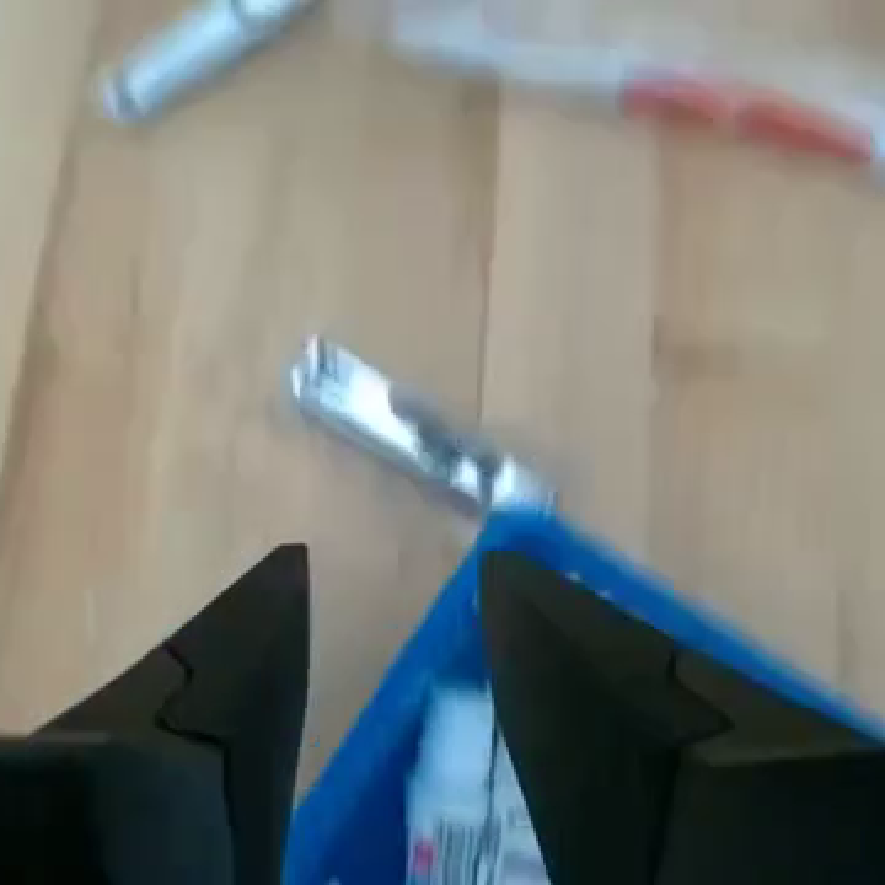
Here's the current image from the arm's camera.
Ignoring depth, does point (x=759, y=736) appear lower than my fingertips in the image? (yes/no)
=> yes
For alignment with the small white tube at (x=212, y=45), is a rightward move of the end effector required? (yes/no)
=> no
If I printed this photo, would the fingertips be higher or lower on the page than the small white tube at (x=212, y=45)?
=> lower
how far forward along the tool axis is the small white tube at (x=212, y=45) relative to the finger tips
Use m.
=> about 0.187 m
